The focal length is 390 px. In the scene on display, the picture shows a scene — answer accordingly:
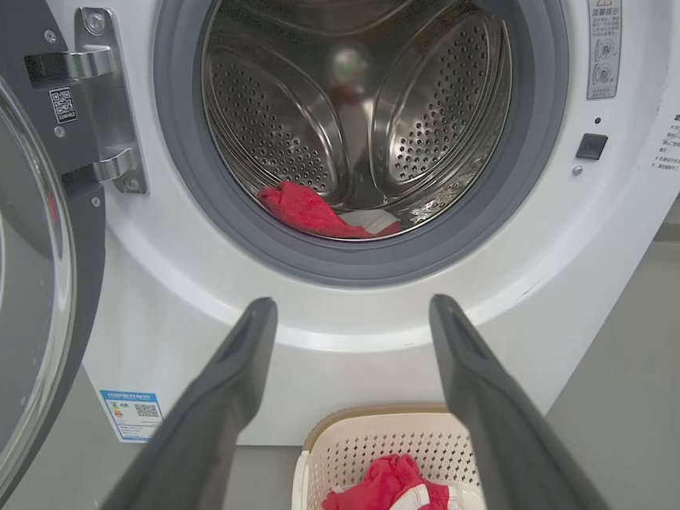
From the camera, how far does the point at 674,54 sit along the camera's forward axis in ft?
0.942

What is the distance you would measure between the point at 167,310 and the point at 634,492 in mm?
734

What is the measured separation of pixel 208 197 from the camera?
37.2 centimetres

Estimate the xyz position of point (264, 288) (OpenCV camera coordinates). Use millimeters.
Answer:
(-83, 38, 426)

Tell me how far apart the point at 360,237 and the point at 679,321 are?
0.994 metres

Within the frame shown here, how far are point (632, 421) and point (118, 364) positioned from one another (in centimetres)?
85.6

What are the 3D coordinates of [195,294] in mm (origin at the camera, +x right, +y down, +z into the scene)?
(-155, 43, 417)

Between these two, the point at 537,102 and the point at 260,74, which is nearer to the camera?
the point at 537,102

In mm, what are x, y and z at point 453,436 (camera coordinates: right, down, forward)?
(156, 248, 503)

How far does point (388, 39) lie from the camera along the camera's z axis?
62.6 centimetres

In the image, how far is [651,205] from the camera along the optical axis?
0.355 metres

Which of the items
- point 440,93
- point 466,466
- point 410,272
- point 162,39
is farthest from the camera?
point 440,93

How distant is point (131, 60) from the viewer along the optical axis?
309 millimetres

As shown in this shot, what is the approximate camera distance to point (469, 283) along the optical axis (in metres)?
0.424

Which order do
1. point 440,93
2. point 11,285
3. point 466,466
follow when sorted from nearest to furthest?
point 11,285 < point 466,466 < point 440,93

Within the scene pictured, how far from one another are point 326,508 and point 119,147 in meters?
0.481

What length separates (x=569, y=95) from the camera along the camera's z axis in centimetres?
32.3

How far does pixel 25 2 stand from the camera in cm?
23.2

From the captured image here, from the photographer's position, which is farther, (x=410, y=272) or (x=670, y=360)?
(x=670, y=360)

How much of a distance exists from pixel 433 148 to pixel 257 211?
39.9cm

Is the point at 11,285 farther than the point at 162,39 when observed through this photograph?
No

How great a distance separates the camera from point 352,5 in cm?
58.0

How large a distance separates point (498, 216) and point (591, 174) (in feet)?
0.307
